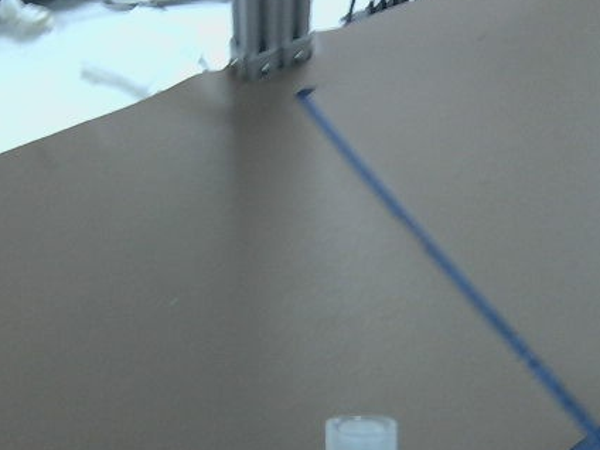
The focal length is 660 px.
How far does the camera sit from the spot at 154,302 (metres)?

0.410

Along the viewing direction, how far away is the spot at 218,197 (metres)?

0.458

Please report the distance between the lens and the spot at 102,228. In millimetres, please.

441

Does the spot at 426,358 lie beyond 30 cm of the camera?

Yes.

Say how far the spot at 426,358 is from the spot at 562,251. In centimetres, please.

12.7

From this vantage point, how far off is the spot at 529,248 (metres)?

0.438

